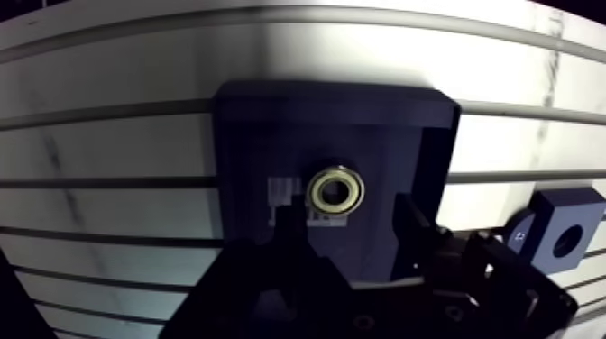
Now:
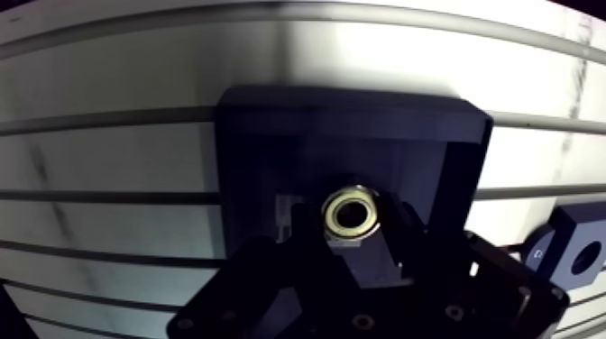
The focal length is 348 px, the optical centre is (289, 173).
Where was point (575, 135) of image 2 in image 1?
[551, 123]
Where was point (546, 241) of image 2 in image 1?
[526, 224]
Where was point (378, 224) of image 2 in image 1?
[359, 200]
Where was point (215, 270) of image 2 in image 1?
[214, 252]
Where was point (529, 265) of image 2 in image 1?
[511, 247]
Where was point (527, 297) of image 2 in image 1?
on the gripper
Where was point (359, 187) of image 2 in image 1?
[341, 167]
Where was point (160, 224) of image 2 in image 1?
[164, 207]
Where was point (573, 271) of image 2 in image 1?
[556, 255]
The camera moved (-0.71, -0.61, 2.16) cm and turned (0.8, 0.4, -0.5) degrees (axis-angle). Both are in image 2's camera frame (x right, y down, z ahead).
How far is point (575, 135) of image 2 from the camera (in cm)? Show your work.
Same point in image 1: (551, 123)
Lens distortion: too large to triangulate
Estimated depth ≈ 17.4 cm
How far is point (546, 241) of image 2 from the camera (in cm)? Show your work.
Same point in image 1: (526, 224)
Lens distortion: too large to triangulate
Estimated depth ≈ 20.4 cm
